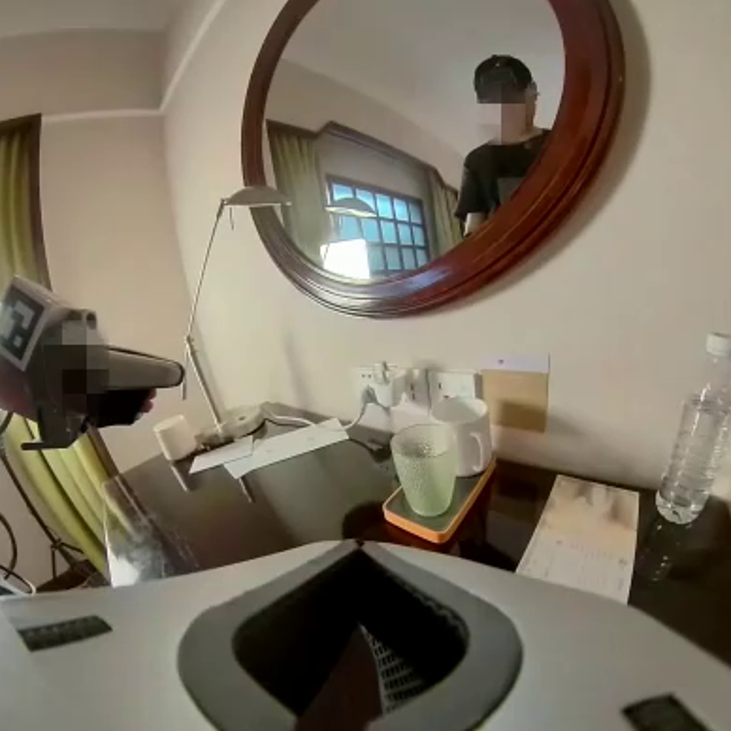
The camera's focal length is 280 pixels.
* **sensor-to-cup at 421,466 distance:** 0.307 m
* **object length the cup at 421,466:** 0.114 m
